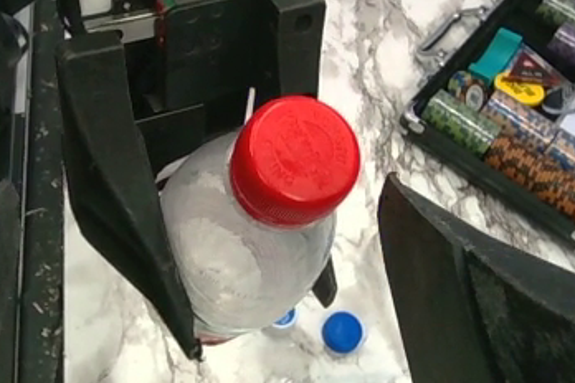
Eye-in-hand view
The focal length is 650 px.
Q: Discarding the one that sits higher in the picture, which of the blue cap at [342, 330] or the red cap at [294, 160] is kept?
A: The blue cap.
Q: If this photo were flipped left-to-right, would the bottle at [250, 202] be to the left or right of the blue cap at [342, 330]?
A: Right.
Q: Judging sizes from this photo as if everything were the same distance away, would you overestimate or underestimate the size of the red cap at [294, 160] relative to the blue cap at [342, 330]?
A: Overestimate.
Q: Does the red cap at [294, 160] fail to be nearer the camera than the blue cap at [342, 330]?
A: No.
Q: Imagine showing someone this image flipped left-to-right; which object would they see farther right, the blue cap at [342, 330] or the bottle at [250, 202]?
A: The bottle.
